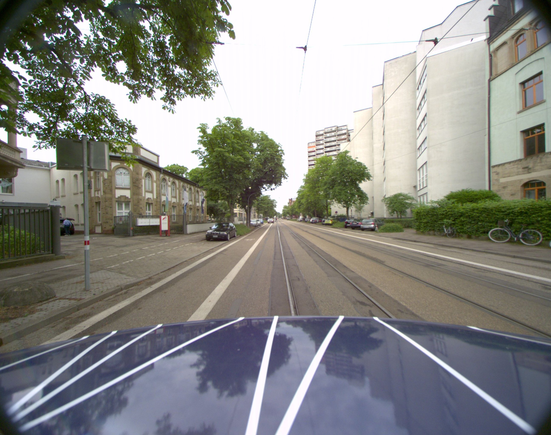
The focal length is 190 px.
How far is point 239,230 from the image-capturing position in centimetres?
2044

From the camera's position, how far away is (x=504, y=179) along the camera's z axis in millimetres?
14690

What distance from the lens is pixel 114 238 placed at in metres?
16.4

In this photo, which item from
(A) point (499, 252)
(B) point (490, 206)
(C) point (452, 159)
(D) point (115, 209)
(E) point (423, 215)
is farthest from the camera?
(C) point (452, 159)

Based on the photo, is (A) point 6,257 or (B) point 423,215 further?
(B) point 423,215

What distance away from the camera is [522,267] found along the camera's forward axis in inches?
243

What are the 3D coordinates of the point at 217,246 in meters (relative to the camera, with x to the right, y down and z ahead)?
(-3.86, 1.74, 12.62)

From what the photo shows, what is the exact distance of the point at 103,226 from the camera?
19310 millimetres

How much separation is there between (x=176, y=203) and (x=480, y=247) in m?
31.2

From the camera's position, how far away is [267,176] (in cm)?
2788

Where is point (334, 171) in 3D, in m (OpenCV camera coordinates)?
(9.66, -7.97, 32.12)

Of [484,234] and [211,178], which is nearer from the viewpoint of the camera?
[484,234]

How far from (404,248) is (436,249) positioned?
4.52 feet

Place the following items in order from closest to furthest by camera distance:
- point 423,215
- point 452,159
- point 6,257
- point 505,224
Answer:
point 6,257 → point 505,224 → point 423,215 → point 452,159

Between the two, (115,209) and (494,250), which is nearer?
(494,250)

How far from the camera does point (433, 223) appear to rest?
13930 mm

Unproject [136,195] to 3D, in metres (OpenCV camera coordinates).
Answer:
(-14.74, -2.57, 20.34)

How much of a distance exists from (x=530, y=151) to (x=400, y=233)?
1126 centimetres

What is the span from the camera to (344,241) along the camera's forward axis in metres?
13.2

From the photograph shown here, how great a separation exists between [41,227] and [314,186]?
41640 millimetres

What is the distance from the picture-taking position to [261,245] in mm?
12066

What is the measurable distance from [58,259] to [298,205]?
216ft

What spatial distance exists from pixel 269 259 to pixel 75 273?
20.9 feet
